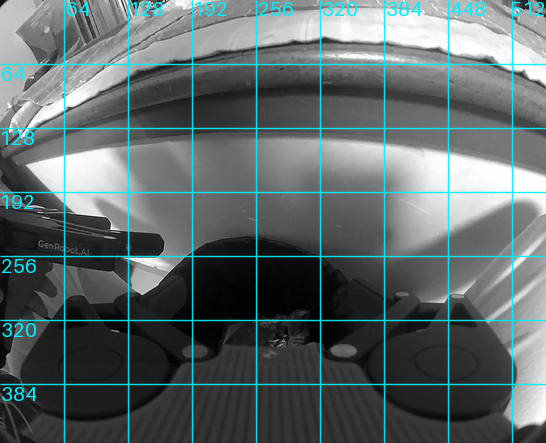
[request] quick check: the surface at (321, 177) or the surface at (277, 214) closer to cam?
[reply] The surface at (321, 177)
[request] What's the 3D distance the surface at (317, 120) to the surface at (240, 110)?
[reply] Approximately 5.2 centimetres
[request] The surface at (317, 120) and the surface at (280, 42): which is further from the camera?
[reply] The surface at (317, 120)
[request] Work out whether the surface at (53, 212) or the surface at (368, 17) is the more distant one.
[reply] The surface at (53, 212)
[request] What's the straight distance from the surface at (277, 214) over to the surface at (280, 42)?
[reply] Approximately 19.7 centimetres
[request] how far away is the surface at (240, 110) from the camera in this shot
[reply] Approximately 16.3 centimetres
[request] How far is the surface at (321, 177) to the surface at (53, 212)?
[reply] Approximately 25.8 centimetres
